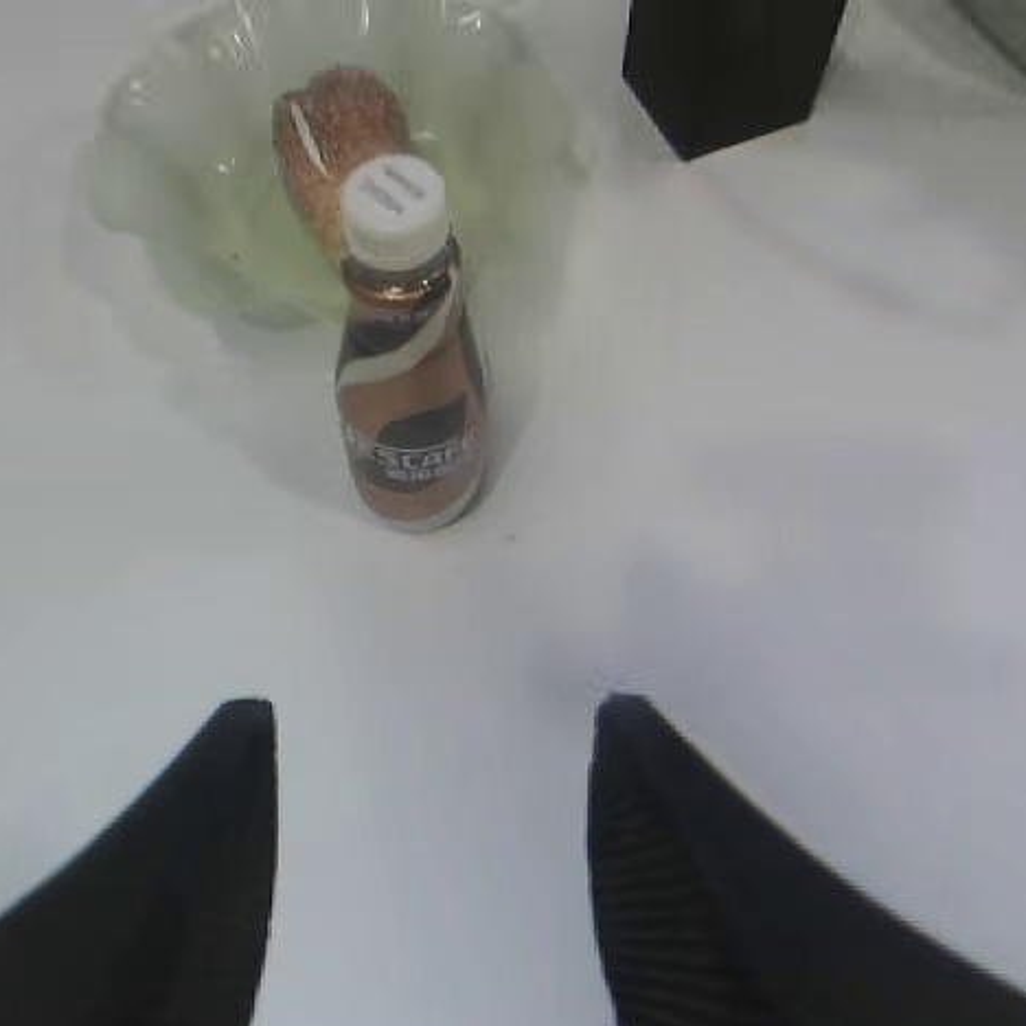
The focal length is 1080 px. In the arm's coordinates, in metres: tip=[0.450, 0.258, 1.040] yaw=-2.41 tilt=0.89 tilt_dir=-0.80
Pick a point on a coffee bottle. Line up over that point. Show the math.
Coffee bottle: at (411, 362)
Where the gripper would land: (454, 1005)
Gap right in the image ≈ -0.011 m
Gap up in the image ≈ 0.178 m
Image right, in the arm's axes = (cos(yaw), sin(yaw)) = (cos(-2.41), sin(-2.41)) = (-0.744, -0.668)
Image up, in the arm's axes = (-sin(yaw), cos(yaw)) = (0.668, -0.744)
Move = gap right · image right + gap up · image up = -0.011 · (-0.744, -0.668) + 0.178 · (0.668, -0.744) = (0.127, -0.125) m
Target = tip + move = (0.450, 0.258) + (0.127, -0.125) = (0.577, 0.133) m
Length of the move = √(0.127² + (-0.125)²) = 0.178 m
Lined up already (within 0.02 m)? 0.178 ≥ 0.02, so no
